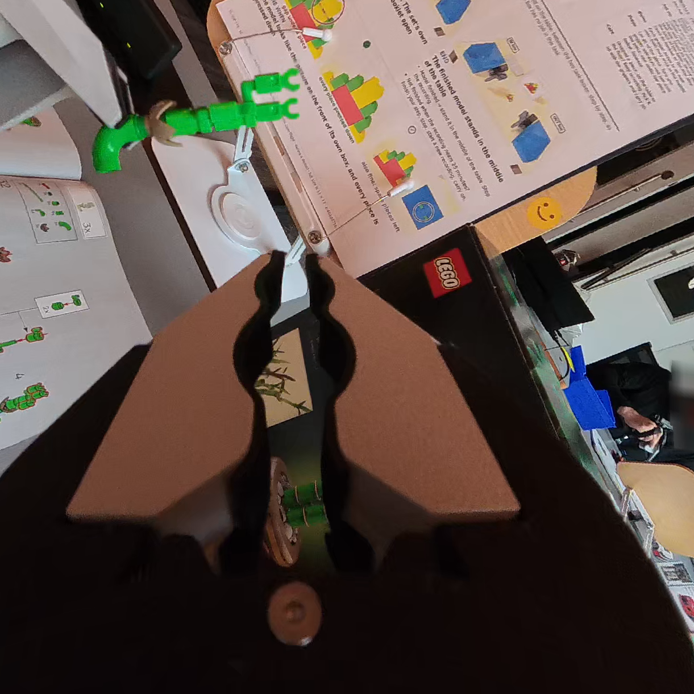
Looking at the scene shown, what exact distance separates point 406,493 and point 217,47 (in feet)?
1.50

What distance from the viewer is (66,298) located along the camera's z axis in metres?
0.32

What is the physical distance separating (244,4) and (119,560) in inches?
18.35

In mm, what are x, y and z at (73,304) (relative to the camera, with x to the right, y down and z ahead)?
(-209, -34, 326)

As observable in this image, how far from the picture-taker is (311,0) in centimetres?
37.1

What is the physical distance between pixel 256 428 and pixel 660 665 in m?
0.06

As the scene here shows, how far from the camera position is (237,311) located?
0.336ft

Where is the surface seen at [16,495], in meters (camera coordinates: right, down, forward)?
(-0.048, 0.021, 0.065)

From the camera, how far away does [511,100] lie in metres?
0.36

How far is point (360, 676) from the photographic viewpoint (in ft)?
0.16

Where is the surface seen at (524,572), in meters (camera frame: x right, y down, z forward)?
(0.022, 0.027, 0.064)

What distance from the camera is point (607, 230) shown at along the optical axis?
13.121 feet

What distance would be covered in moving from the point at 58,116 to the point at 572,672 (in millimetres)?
479

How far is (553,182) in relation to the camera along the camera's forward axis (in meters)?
0.36

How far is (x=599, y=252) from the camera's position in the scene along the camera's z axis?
13.447 ft

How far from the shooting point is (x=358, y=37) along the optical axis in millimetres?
369
